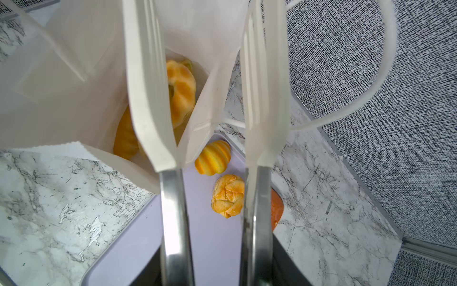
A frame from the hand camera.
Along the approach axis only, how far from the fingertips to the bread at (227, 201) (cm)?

18.5 centimetres.

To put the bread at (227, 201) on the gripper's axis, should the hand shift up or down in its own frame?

Down.

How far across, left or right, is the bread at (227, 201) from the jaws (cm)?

Right: 1.5 centimetres.

